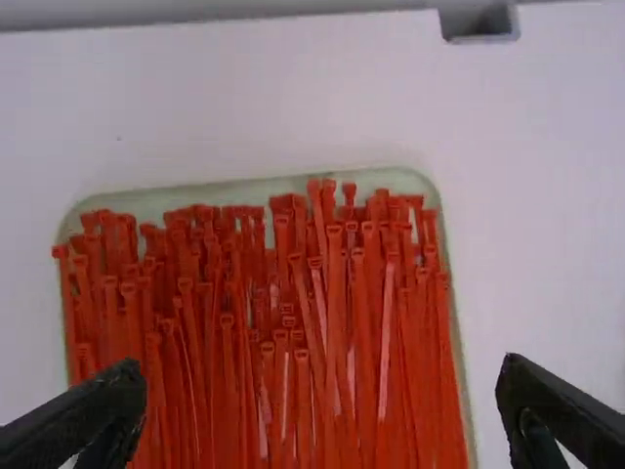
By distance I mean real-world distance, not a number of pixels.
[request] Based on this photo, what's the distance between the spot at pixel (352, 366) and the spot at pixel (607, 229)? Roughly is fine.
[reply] roughly 23 cm
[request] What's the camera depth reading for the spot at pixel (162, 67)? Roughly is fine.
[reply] roughly 28 cm
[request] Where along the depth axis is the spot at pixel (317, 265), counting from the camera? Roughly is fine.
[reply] roughly 26 cm
